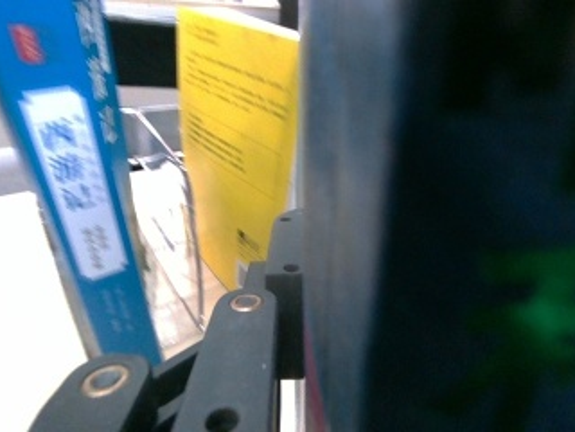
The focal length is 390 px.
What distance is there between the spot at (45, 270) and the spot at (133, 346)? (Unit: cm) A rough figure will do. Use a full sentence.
The spot at (133, 346) lies at a distance from the spot at (45, 270) of about 19 centimeters.
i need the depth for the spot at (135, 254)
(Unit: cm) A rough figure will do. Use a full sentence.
The spot at (135, 254) is at a depth of 19 centimeters.
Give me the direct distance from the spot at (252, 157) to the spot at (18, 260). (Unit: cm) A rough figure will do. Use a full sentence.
A string stretched from the spot at (252, 157) to the spot at (18, 260) would measure 25 centimeters.
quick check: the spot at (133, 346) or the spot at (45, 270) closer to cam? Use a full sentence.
The spot at (133, 346) and the spot at (45, 270) differ in depth, and the closer of them is the spot at (133, 346).
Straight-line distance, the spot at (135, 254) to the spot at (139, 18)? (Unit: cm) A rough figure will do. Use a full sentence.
The Euclidean distance from the spot at (135, 254) to the spot at (139, 18) measures 89 centimeters.
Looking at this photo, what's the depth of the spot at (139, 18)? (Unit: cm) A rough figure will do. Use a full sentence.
The depth at the spot at (139, 18) is 90 centimeters.
